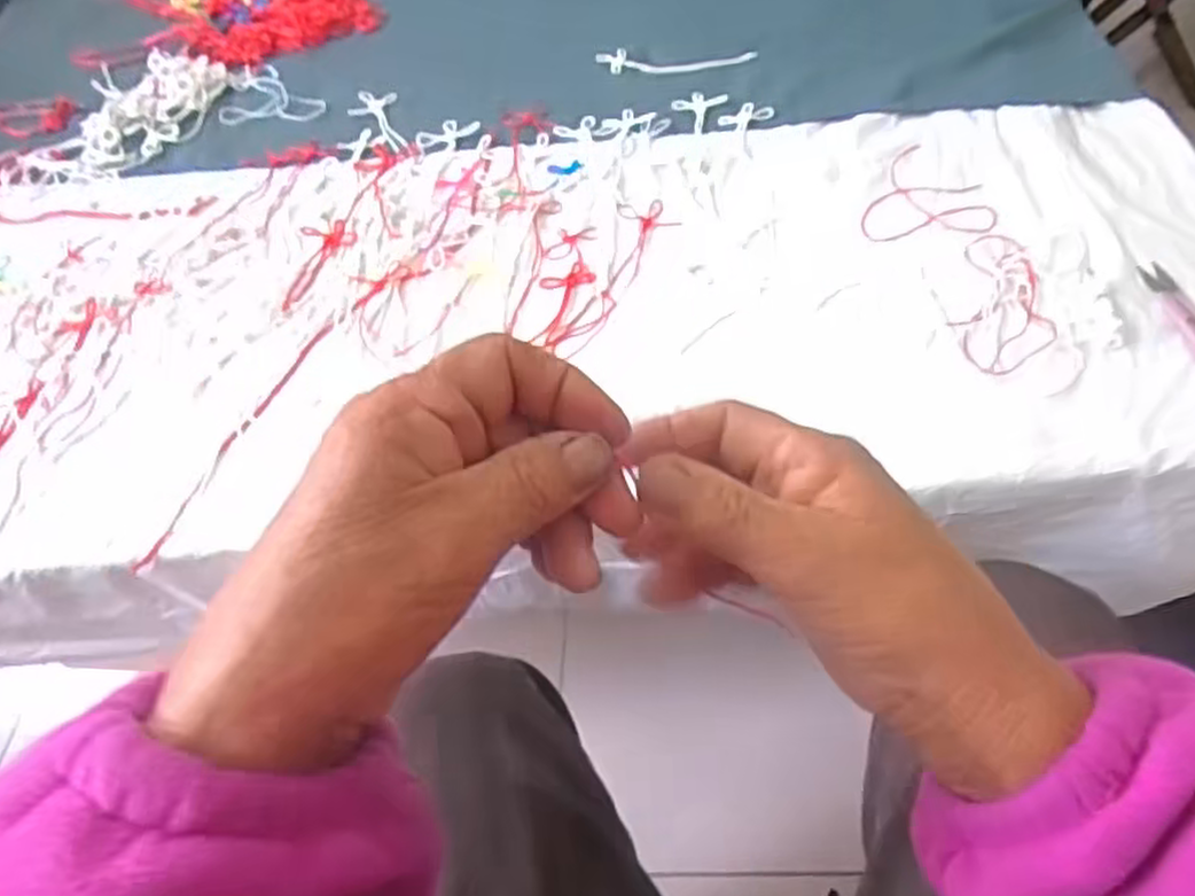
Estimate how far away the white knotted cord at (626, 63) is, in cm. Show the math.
Edge pixels: (594, 55), (754, 59)
True span ≈ 16.7 cm
Span in the image = sqrt((754 - 594)^2 + (59 - 55)^2) = 160 px
Focal length ≈ 840 px
Depth = focal length * true span / span in the image = 840 * 16.7 / 160 = 87.7 cm
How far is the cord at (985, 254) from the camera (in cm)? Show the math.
Edge pixels: (889, 163), (1043, 351)
True span ≈ 19.8 cm
Span in the image = sqrt((1043 - 889)^2 + (351 - 163)^2) = 243 px
Depth = focal length * true span / span in the image = 840 * 19.8 / 243 = 68.4 cm
